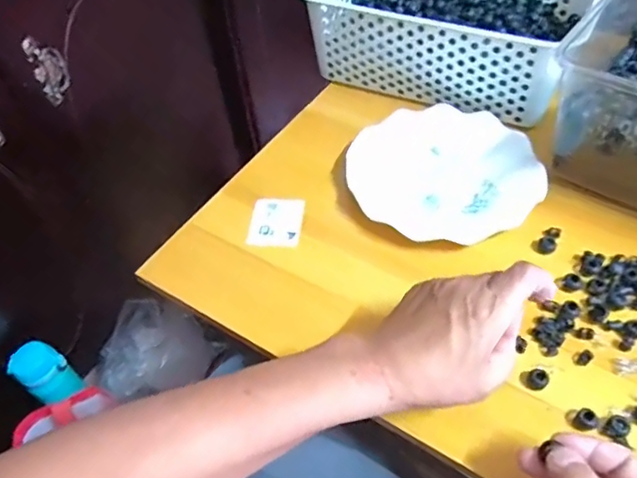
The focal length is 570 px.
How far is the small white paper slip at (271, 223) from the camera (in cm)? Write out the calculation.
Endpoints: (249, 222), (302, 222)
Physical size: about 5.3 cm
Size in the image = 302 - 249 = 53 px
Depth = focal length * physical size / size in the image = 570 * 5.3 / 53 = 57.0 cm
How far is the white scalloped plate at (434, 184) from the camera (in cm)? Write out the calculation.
Endpoints: (345, 175), (547, 175)
Physical size: about 20.5 cm
Size in the image = 547 - 345 = 202 px
Depth = focal length * physical size / size in the image = 570 * 20.5 / 202 = 57.8 cm
